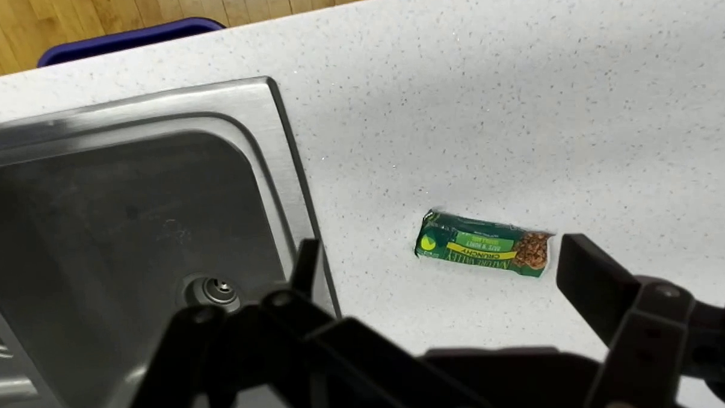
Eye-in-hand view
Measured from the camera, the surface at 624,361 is 81 millimetres away.
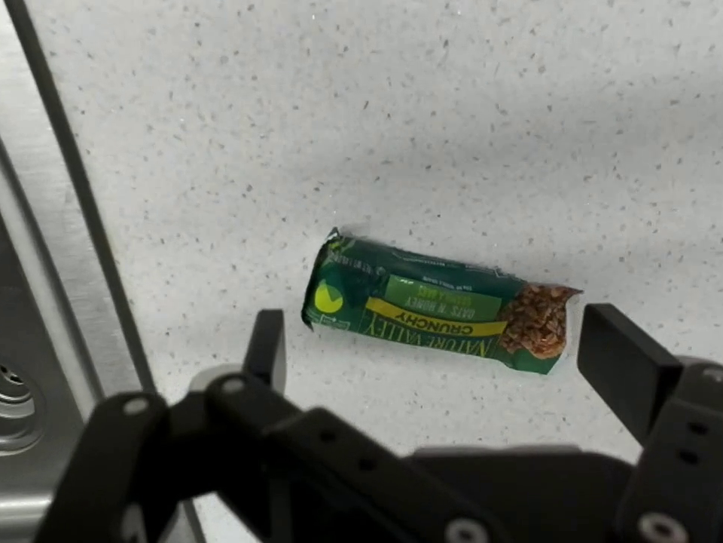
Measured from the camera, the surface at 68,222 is 253 millimetres away.
